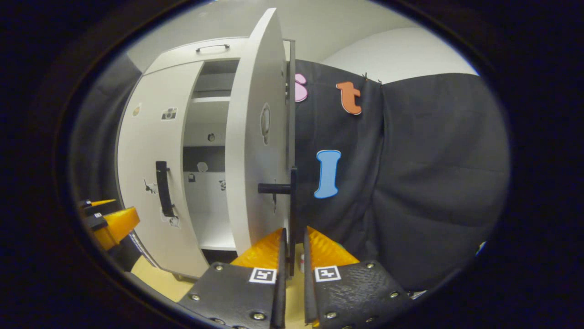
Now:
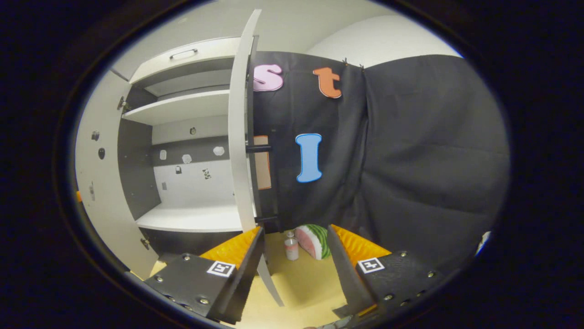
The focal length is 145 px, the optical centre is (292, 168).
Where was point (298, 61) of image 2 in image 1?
[321, 72]
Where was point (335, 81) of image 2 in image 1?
[356, 97]
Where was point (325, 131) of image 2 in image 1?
[344, 148]
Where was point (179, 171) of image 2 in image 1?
[192, 179]
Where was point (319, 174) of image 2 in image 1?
[335, 191]
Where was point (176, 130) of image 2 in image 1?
[194, 135]
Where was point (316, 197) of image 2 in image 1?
[330, 212]
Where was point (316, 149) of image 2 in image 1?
[335, 165]
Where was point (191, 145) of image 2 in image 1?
[210, 152]
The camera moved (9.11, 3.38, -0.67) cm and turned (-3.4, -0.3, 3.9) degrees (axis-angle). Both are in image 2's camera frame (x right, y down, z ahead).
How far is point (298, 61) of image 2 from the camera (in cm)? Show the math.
Match in image 1: (321, 72)
Lens distortion: too large to triangulate
Depth ~ 59.9 cm
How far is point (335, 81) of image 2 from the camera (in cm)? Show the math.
Match in image 1: (356, 97)
Lens distortion: too large to triangulate
Depth ~ 65.5 cm
